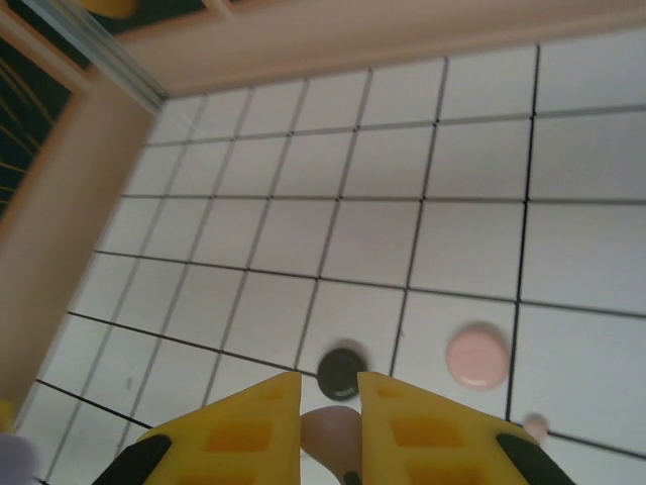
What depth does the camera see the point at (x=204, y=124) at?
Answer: Around 25.4 inches.
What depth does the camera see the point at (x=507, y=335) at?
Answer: Around 13.4 inches.
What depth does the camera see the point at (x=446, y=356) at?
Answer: Around 13.4 inches.
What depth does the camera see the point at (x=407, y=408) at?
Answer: Around 2.8 inches.
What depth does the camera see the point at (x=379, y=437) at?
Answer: Around 2.5 inches.
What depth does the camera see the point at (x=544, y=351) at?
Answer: Around 12.7 inches.
